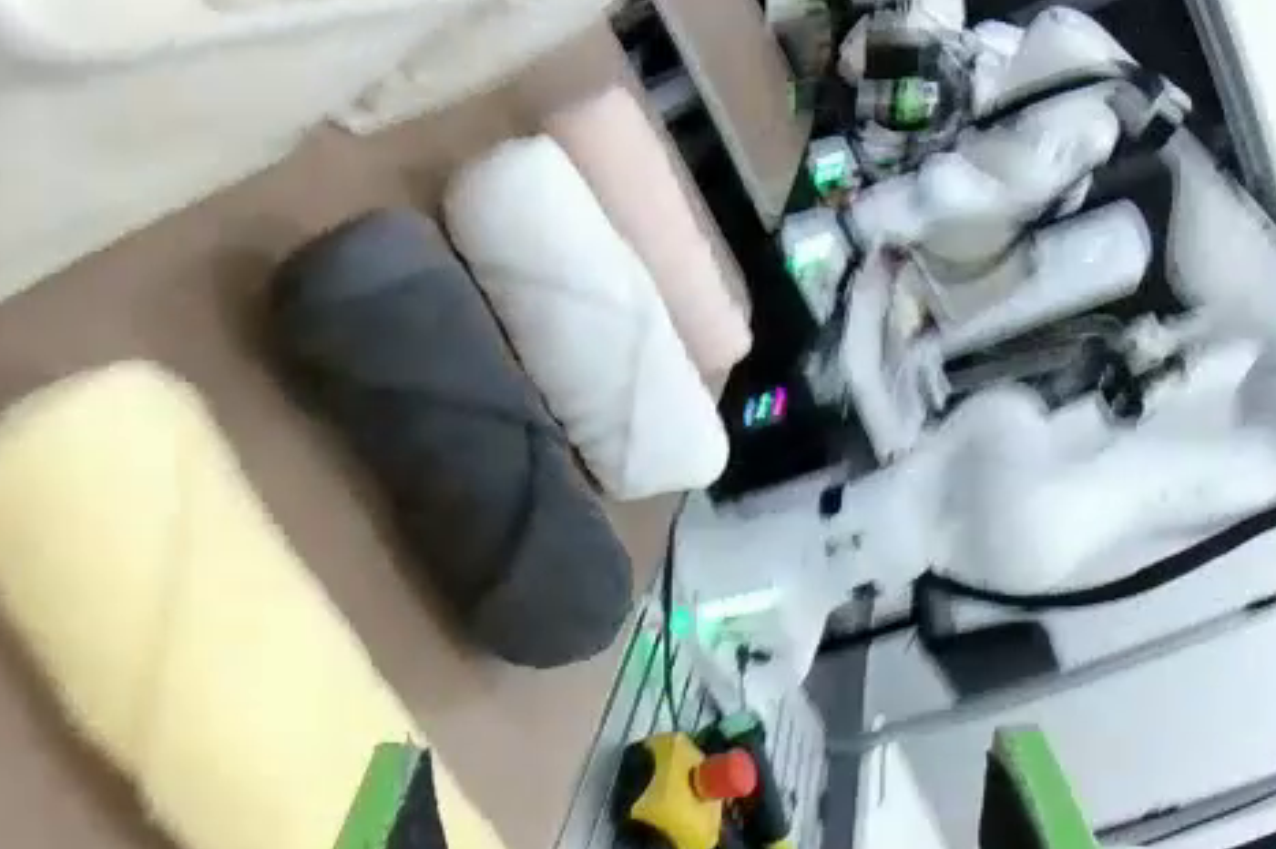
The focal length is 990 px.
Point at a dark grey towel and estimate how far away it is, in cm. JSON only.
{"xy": [386, 339], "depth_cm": 35.1}
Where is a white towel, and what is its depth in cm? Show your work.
Position in the image: (575, 298)
Edge pixels: (492, 154), (681, 489)
Size in pixels = sqrt((681 - 492)^2 + (489 - 154)^2) = 385 px
True size ≈ 21.5 cm
Distance from the camera = focal length * true size / size in pixels = 990 * 21.5 / 385 = 55.3 cm
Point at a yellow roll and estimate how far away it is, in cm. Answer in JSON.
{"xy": [192, 648], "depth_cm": 22.2}
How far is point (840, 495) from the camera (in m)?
0.954
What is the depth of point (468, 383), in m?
0.371
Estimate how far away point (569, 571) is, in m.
0.402
